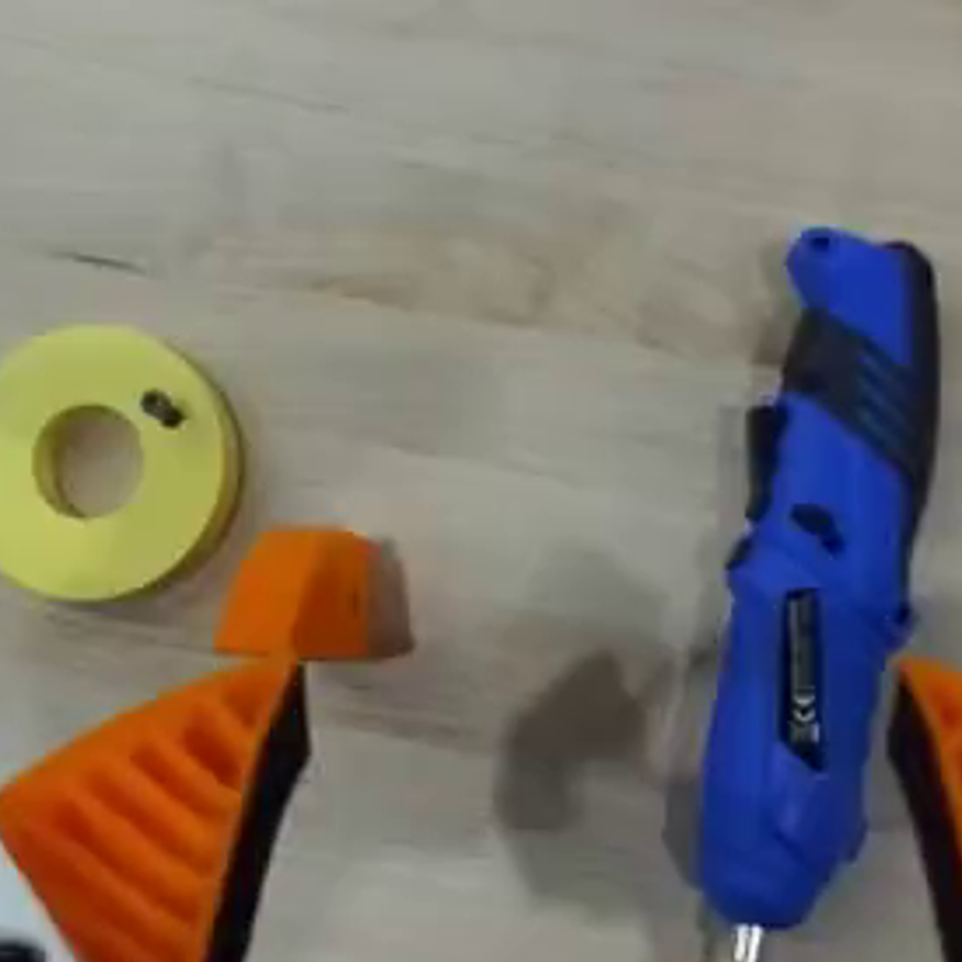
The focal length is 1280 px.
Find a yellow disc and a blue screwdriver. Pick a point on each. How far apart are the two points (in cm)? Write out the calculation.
Yellow disc: pixel (78, 557), depth: about 40.6 cm
Blue screwdriver: pixel (841, 439), depth: about 36.5 cm
Gap in the image plane: about 23.5 cm
Depth gap = 40.6 - 36.5 = 4.1 cm
Total distance = sqrt(gap in the image plane^2 + depth gap^2) = sqrt(23.5^2 + 4.1^2) = 23.9 cm
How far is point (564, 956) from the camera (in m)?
0.400
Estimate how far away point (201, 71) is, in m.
0.430
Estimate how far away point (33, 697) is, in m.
0.421
